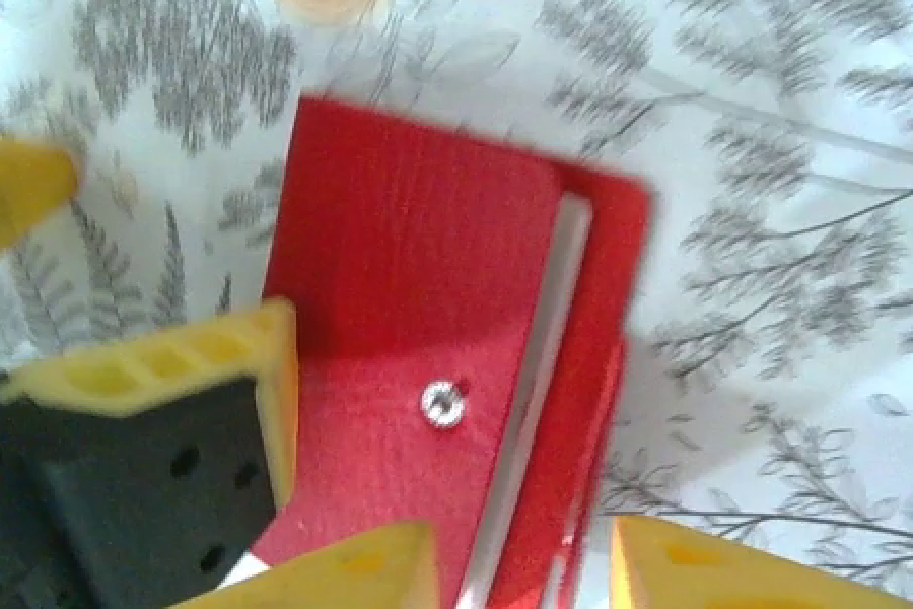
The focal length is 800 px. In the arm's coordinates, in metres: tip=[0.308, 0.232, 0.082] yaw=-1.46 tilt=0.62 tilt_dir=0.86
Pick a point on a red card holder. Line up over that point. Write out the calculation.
Red card holder: pixel (412, 226)
Where the gripper would land: (675, 434)
Offset right in the image ≈ -0.049 m
Offset up in the image ≈ 0.043 m
Image right, in the arm's axes = (cos(yaw), sin(yaw)) = (cos(-1.46), sin(-1.46)) = (0.111, -0.994)
Image up, in the arm's axes = (-sin(yaw), cos(yaw)) = (0.994, 0.111)
Move = offset right * image right + offset up * image up = -0.049 * (0.111, -0.994) + 0.043 * (0.994, 0.111) = (0.037, 0.053) m
New position = tip + move = (0.308, 0.232) + (0.037, 0.053) = (0.345, 0.285) m
Distance to move = sqrt(0.037^2 + 0.053^2) = 0.065 m
Lined up to begin with (within 0.02 m)? 0.065 >= 0.02, so no
